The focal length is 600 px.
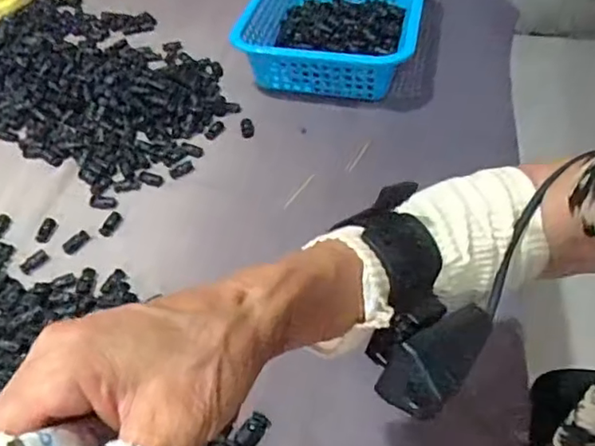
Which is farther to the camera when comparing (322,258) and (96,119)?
(96,119)

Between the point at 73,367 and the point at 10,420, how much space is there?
0.86 inches

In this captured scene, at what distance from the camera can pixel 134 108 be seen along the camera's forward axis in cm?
71.8

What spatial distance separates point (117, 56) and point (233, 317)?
2.257 ft

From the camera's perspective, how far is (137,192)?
64.8 centimetres

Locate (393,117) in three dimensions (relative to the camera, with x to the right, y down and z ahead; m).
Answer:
(0.118, -0.131, 0.745)

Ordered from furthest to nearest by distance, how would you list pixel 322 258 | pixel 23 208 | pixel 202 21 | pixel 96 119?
1. pixel 202 21
2. pixel 96 119
3. pixel 23 208
4. pixel 322 258

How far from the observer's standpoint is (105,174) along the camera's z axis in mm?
659

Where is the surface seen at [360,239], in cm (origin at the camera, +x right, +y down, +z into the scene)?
(2.9, 0.7, 28.5)

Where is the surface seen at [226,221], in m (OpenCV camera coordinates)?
(-0.080, -0.002, 0.665)

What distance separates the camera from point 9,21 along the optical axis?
0.853m

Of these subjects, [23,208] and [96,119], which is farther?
[96,119]

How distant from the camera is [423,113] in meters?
0.753

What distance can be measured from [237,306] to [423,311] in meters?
0.112

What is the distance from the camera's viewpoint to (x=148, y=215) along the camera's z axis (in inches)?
25.27

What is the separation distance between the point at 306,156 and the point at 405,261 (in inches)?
16.43

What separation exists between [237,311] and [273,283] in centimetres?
2.3

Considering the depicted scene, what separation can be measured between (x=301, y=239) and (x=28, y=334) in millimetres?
300

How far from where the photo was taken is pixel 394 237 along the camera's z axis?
11.65 inches

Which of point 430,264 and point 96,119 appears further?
point 96,119

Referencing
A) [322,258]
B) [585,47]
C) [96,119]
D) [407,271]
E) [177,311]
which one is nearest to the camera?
[177,311]

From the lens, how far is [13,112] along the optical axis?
74.1 cm

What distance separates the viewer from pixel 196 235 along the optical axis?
652mm
